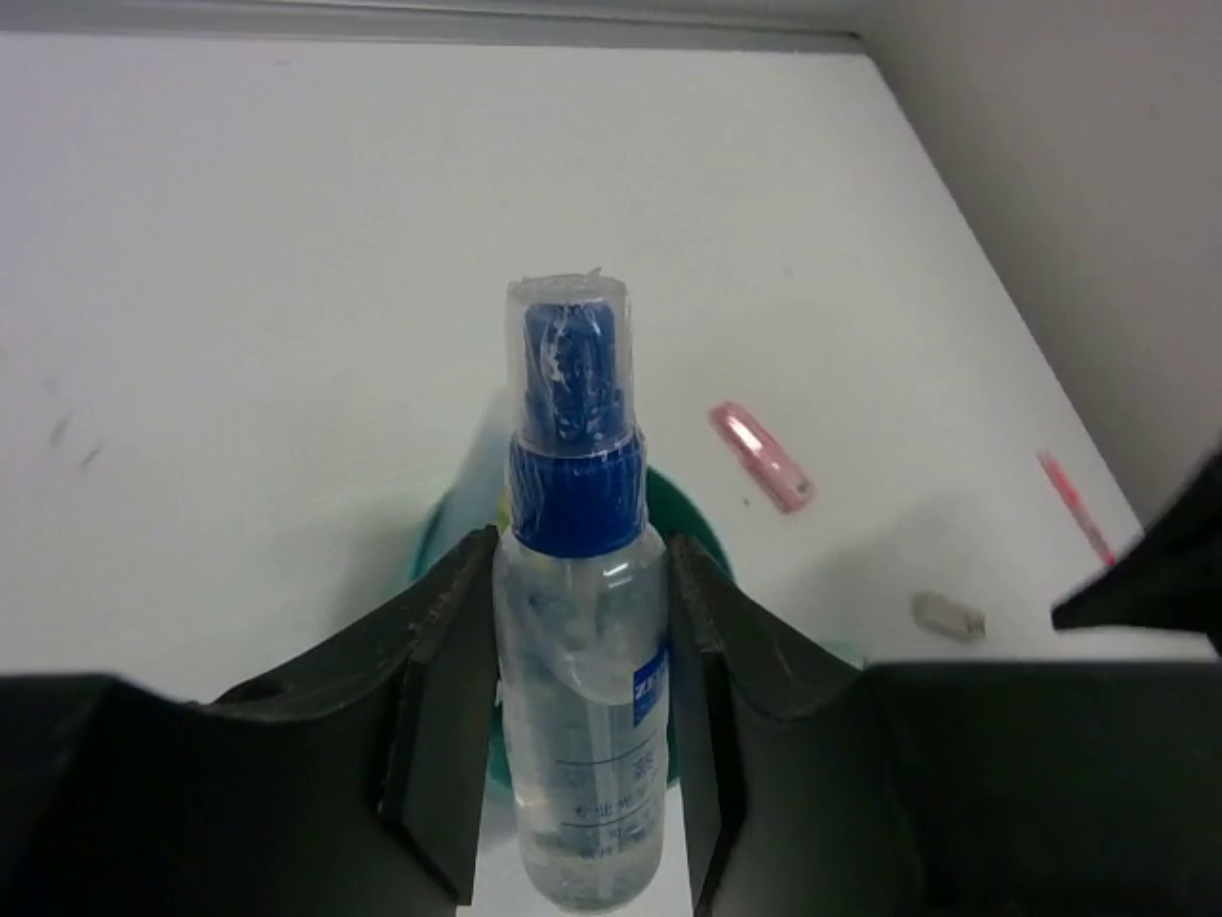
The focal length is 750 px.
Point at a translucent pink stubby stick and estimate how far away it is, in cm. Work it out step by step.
Pixel: (783, 478)
Endpoints: (721, 405), (804, 505)
Apparent size = √((804 − 721)² + (505 − 405)²) = 130 px
Actual size ≈ 8.4 cm
Distance = focal length × actual size ÷ apparent size = 750 × 8.4 ÷ 130 = 48.5 cm
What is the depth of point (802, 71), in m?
0.69
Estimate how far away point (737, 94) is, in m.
0.63
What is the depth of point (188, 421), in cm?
34.5
